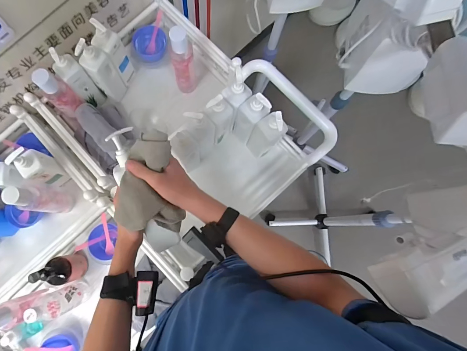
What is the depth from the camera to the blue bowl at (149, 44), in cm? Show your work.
Opposite edges: (149, 24), (149, 63)
Actual span parallel to the image plane ≈ 11.9 cm
Span in the image = 63 − 24 = 39 px
Focal length ≈ 270 px
Depth = focal length × actual span ÷ span in the image = 270 × 11.9 ÷ 39 = 82.4 cm
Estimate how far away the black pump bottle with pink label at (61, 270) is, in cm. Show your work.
Opposite edges: (28, 281), (88, 261)
Actual span parallel to the image plane ≈ 16.1 cm
Span in the image = √((88 − 28)² + (281 − 261)²) = 63 px
Depth = focal length × actual span ÷ span in the image = 270 × 16.1 ÷ 63 = 69.0 cm
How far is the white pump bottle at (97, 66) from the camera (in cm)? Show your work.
Opposite edges: (78, 41), (123, 97)
Actual span parallel to the image plane ≈ 19.7 cm
Span in the image = √((123 − 78)² + (97 − 41)²) = 72 px
Depth = focal length × actual span ÷ span in the image = 270 × 19.7 ÷ 72 = 73.9 cm
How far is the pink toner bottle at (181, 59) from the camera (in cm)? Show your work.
Opposite edges: (177, 25), (187, 93)
Actual span parallel to the image plane ≈ 19.1 cm
Span in the image = √((187 − 177)² + (93 − 25)²) = 69 px
Depth = focal length × actual span ÷ span in the image = 270 × 19.1 ÷ 69 = 74.7 cm
